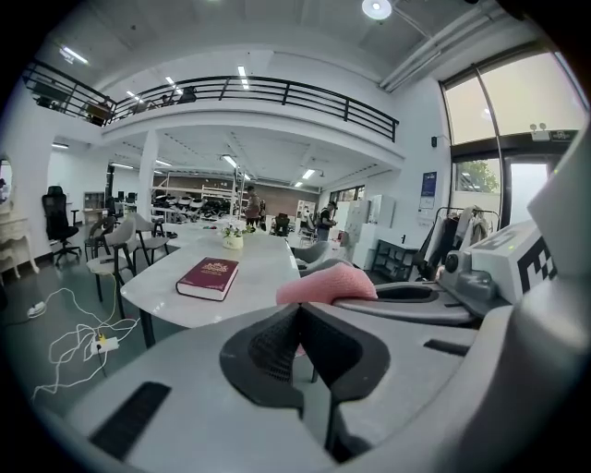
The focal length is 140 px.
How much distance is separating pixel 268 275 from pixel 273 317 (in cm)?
54.5

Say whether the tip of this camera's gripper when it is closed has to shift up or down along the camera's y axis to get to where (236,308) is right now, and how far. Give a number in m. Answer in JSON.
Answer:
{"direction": "down", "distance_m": 0.165}

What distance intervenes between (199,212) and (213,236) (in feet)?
5.750

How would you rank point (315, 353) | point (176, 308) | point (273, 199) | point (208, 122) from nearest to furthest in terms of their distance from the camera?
point (315, 353) → point (176, 308) → point (208, 122) → point (273, 199)

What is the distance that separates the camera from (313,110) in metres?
2.265

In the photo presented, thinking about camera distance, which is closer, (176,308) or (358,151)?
(176,308)

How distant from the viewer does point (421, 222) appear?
204.8cm

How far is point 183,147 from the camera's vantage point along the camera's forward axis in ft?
10.545

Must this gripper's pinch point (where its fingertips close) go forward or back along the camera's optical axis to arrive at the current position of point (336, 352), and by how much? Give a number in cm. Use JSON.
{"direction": "back", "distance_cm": 4.6}

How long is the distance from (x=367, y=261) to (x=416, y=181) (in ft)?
6.447

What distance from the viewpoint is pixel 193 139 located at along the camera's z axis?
2871mm

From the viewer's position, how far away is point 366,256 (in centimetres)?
282.6

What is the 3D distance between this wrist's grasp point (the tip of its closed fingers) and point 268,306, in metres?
0.355

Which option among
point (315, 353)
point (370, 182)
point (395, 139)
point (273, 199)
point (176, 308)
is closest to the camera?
point (315, 353)

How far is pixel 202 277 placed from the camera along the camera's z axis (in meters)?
0.406

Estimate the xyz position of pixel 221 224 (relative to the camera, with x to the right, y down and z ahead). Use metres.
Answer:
(-1.744, -0.232, 3.023)

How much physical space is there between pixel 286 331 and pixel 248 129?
303.3cm

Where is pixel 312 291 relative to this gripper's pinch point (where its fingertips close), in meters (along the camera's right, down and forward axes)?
(0.007, -0.001, 0.014)

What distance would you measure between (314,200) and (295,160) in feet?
5.910

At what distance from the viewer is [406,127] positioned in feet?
7.302

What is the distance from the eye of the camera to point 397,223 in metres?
2.623

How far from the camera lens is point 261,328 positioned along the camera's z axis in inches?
2.58

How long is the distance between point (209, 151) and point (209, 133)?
1274mm

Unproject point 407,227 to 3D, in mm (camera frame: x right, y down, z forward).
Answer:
(2229, -143, 2354)

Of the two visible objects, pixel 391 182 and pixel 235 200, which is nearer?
pixel 235 200

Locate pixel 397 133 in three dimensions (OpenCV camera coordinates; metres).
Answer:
(2.503, -2.507, 2.535)

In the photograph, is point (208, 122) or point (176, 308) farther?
point (208, 122)
